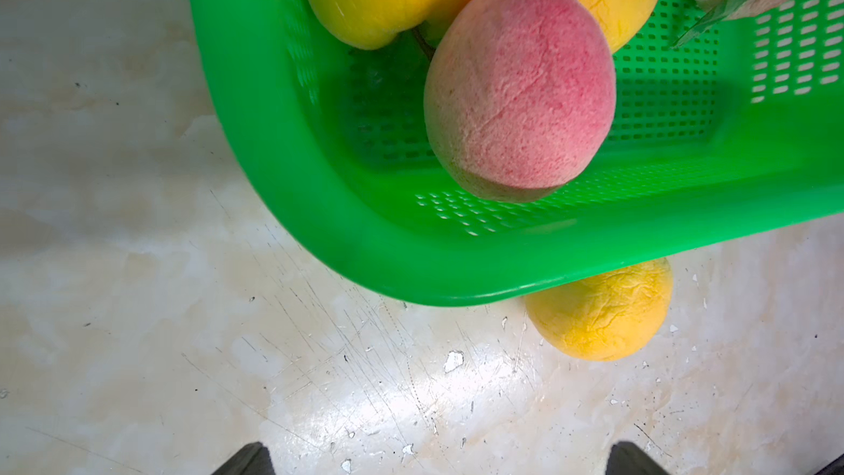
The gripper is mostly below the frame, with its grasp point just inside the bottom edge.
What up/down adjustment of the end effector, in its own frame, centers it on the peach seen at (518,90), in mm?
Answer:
82 millimetres up
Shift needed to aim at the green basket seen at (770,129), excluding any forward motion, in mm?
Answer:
244 millimetres right; 51 millimetres up
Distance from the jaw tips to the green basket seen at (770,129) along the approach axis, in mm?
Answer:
~211 millimetres
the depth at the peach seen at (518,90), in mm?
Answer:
~112 millimetres
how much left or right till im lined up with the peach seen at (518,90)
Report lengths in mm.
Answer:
26 millimetres right
